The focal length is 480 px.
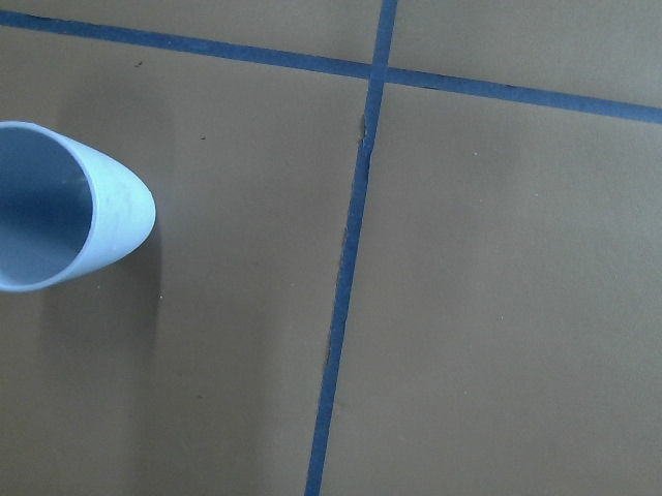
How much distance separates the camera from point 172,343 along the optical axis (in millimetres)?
329

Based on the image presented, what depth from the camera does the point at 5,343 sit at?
331 millimetres

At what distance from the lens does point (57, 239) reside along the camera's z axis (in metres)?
0.303

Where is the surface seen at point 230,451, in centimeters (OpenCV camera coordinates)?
(-7.1, 14.2, 33.2)

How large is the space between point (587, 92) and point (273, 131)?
0.211 m

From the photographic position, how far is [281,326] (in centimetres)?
32.8

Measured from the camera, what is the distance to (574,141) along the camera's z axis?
12.61 inches

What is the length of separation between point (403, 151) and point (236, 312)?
158 millimetres

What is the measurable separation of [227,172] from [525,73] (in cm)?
21.0

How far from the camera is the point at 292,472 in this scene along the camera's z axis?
0.333 meters

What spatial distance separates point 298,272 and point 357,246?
0.144 feet

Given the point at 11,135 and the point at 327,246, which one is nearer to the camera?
the point at 11,135

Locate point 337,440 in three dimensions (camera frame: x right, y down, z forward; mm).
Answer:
(4, 135, 331)

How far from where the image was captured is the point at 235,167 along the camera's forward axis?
323 millimetres

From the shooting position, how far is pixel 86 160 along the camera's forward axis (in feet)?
0.742

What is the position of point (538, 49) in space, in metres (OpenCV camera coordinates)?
(0.137, -0.131, 0.318)

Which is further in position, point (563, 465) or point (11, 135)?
point (563, 465)

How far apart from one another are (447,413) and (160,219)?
0.237 m

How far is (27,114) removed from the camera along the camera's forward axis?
32.4 centimetres

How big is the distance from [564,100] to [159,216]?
283 millimetres
